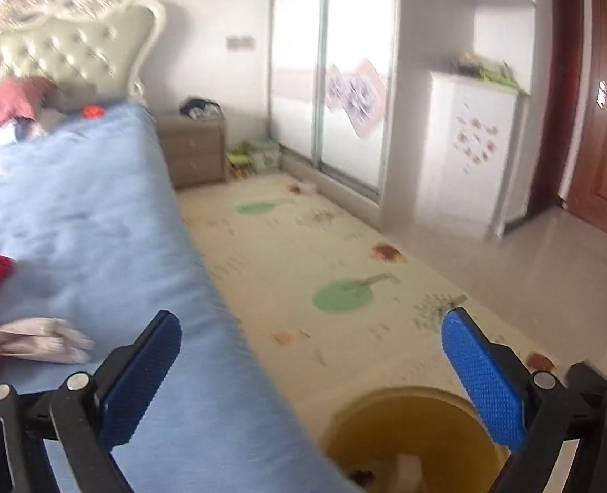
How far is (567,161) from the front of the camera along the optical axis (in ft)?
5.424

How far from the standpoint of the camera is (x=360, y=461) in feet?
1.756

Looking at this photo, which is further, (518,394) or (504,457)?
(504,457)

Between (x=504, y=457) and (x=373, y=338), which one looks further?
(x=373, y=338)

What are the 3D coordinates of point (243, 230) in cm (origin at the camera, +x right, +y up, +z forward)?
(-26.4, 6.8, 140.6)

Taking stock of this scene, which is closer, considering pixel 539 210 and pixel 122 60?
pixel 122 60

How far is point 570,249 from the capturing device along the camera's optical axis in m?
1.327

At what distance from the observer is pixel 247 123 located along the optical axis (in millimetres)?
2173

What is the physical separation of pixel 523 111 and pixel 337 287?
3.687ft

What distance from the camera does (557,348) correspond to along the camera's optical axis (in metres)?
0.790

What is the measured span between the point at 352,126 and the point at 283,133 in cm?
72.0

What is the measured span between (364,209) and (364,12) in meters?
0.942

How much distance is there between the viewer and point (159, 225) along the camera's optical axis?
0.377m

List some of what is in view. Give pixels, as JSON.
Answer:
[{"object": "crumpled wrapper", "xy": [39, 339]}]

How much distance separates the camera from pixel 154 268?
0.293 metres

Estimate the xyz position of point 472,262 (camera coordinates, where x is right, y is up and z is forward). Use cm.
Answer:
(71.3, -7.7, 123.9)

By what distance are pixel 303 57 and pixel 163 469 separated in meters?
1.951

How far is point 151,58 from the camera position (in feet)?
5.306
